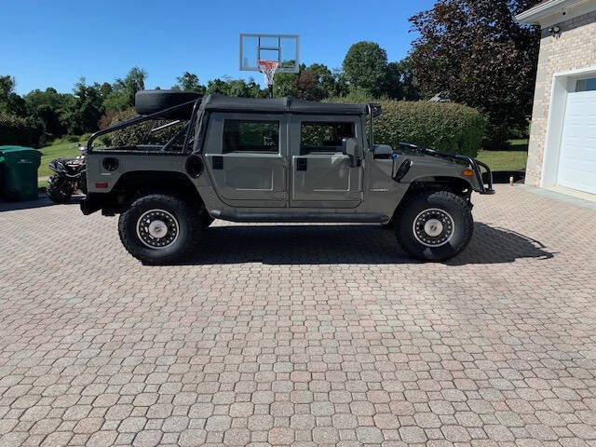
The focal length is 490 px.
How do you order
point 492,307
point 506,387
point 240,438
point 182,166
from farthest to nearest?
point 182,166
point 492,307
point 506,387
point 240,438

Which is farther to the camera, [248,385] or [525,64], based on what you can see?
[525,64]

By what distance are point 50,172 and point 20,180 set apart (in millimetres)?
6836

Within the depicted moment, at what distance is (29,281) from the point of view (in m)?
5.47

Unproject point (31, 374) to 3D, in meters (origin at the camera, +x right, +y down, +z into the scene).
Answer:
(-1.90, 1.08, 3.47)

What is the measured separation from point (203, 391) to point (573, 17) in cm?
1200

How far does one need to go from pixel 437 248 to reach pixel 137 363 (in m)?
3.99

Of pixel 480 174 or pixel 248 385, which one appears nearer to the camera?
pixel 248 385

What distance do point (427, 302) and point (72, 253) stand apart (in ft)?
15.6

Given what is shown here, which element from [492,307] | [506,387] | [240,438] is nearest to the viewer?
[240,438]

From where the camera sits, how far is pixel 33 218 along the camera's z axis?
9203 millimetres

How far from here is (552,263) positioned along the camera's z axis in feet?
20.5

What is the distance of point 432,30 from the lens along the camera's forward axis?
59.7 ft

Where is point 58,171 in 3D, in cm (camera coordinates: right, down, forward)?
(-515, -111, 1044)

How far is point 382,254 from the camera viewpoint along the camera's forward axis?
6.64m

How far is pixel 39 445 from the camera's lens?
2.71 metres

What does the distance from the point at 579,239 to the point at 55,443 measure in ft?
24.4

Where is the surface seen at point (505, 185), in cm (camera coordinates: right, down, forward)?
(570, -104, 1339)

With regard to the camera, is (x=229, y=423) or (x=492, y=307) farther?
(x=492, y=307)

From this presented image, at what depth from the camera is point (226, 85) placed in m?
52.8

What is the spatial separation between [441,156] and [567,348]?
3.70 metres

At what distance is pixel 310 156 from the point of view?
19.6ft

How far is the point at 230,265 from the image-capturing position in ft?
20.0
